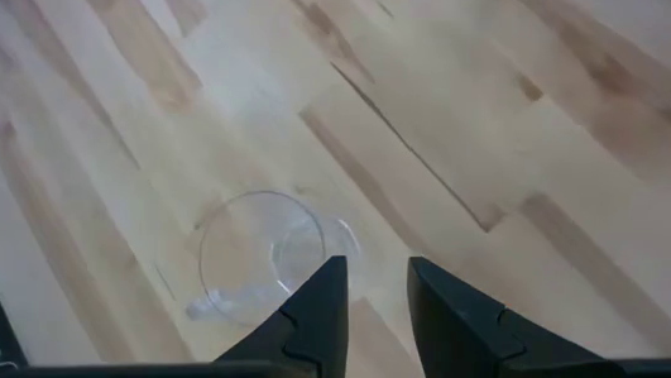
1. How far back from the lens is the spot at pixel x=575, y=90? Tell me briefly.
Roughly 0.258 metres from the viewpoint.
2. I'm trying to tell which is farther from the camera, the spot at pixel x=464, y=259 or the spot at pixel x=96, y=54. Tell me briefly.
The spot at pixel x=96, y=54 is more distant.
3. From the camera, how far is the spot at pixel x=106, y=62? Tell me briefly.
It's roughly 0.388 metres from the lens.
